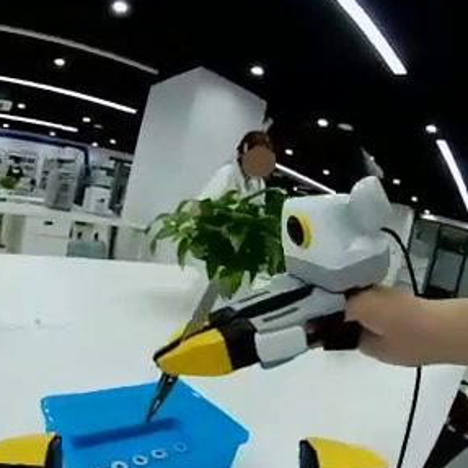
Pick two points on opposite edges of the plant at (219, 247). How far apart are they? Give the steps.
Actual span ~ 21.7 cm
Edges: (215, 199), (223, 293)
Apparent span = sqrt((223 - 215)**2 + (293 - 199)**2) = 94 px
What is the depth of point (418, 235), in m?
4.882
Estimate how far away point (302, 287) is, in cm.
25.3
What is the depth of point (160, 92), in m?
3.373
